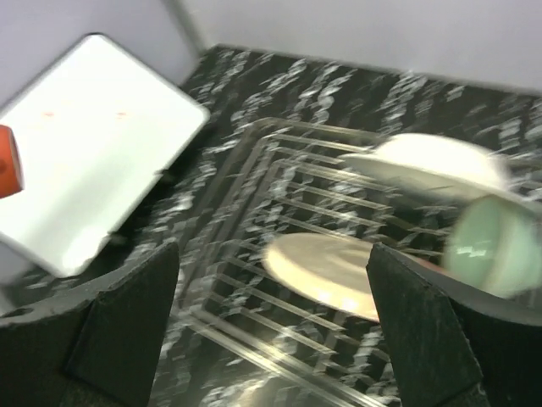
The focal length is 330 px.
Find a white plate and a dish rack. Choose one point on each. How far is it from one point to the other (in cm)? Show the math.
White plate: at (100, 123), depth ≈ 63.3 cm
Dish rack: at (286, 184), depth ≈ 57.3 cm
Offset in the image plane ≈ 37.6 cm
Depth offset = 63.3 − 57.3 = 6.0 cm
Total distance = √(offset in the image plane² + depth offset²) = √(37.6² + 6.0²) = 38.1 cm
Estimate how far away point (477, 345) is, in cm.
6.9
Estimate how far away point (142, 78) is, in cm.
67.1
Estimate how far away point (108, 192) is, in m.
0.611
